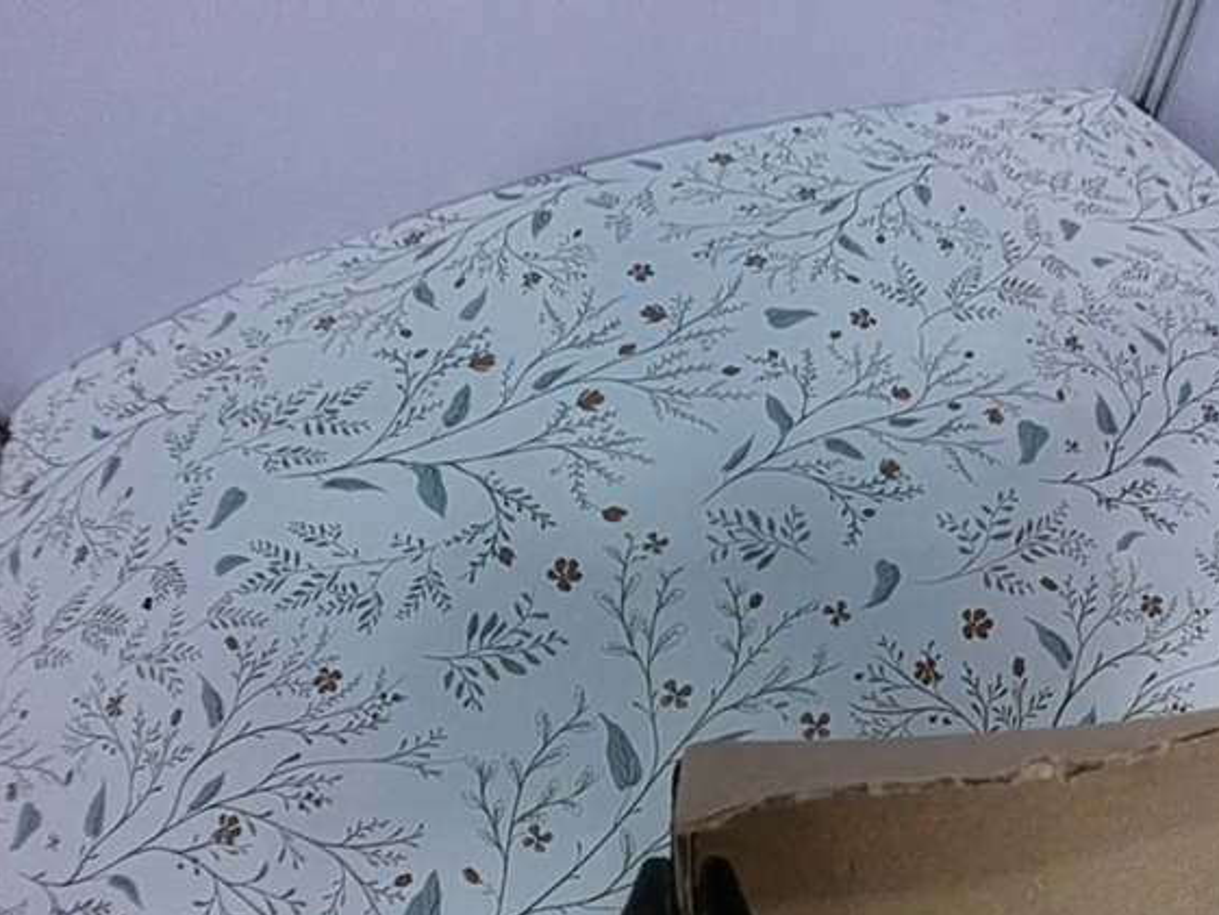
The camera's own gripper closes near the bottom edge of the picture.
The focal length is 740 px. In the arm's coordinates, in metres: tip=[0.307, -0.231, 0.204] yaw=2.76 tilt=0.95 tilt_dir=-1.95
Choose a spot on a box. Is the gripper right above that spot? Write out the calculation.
Box: pixel (1039, 868)
Spot straight below the gripper: (685, 895)
Error right in the picture ≈ 0.066 m
Error up in the picture ≈ 0.000 m
Picture right, in the arm's axes = (cos(yaw), sin(yaw)) = (cos(2.76), sin(2.76)) = (-0.928, 0.372)
Picture up, in the arm's axes = (-sin(yaw), cos(yaw)) = (-0.372, -0.928)
Move = error right × picture right + error up × picture up = 0.066 × (-0.928, 0.372) + 0.000 × (-0.372, -0.928) = (-0.061, 0.025) m
Goal = tip + move = (0.307, -0.231) + (-0.061, 0.025) = (0.246, -0.206) m
Distance to move = √((-0.061)² + 0.025²) = 0.066 m
Lined up (within 0.02 m)? 0.066 ≥ 0.02, so no
